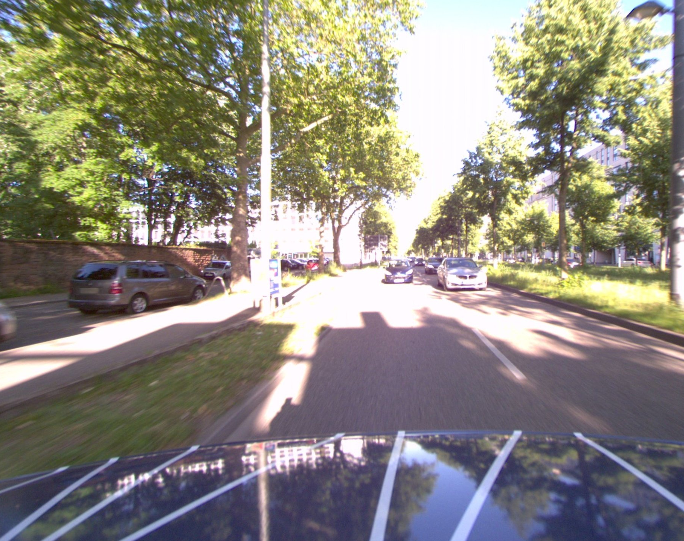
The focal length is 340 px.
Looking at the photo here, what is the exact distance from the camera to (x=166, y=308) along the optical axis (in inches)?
545

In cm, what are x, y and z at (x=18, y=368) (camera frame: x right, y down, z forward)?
(-437, 134, 573)

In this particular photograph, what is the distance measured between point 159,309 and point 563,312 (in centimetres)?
1341

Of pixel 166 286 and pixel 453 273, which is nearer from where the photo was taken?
pixel 166 286

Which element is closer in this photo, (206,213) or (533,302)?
(533,302)

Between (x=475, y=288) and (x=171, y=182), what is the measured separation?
23.0 metres

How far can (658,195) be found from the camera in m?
21.0

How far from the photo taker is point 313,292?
48.5ft

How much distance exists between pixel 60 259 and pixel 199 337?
17.3 m

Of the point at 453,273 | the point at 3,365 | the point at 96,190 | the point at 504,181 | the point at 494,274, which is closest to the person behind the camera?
the point at 3,365

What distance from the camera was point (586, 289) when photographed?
11073mm

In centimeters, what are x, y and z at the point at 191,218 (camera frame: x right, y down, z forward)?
(-1141, -416, 2963)

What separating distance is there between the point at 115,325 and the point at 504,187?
67.3 feet

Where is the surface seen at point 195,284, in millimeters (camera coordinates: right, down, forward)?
(-5231, 505, 14055)

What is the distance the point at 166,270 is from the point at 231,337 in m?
7.50

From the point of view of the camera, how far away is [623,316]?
21.8 feet

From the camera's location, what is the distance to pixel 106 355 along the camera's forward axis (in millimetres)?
6113

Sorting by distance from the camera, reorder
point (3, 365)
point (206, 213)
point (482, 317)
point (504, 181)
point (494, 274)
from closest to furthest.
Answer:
1. point (3, 365)
2. point (482, 317)
3. point (494, 274)
4. point (504, 181)
5. point (206, 213)

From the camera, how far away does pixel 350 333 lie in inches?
305

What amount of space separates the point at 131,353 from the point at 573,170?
13257mm

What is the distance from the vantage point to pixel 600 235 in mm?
44361

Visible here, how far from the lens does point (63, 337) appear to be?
905 centimetres
